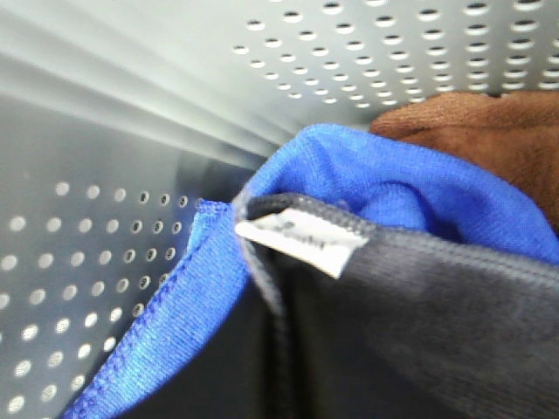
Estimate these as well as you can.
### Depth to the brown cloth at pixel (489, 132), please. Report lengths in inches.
5.9in.

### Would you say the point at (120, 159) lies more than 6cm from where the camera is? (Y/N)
Y

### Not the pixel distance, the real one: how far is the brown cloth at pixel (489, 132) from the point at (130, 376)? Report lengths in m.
My estimate is 0.141m.

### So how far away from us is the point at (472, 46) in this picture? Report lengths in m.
About 0.121m from the camera.

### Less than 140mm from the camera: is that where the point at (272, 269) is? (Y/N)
Y

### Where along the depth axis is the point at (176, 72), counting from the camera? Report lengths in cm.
About 13.3cm from the camera.

